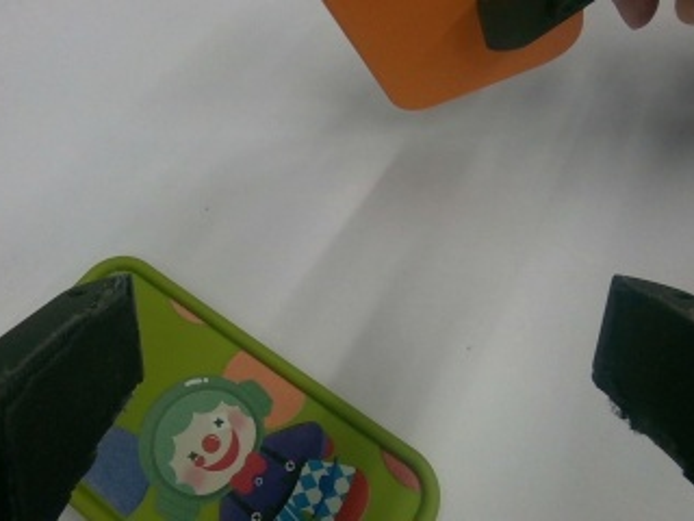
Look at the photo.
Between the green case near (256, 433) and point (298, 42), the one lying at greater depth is point (298, 42).
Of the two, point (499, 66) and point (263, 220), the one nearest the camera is point (499, 66).
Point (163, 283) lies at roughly 176 mm from the camera.
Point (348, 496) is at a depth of 152 mm.
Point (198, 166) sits 219 mm from the camera.
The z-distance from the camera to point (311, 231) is 210 mm.
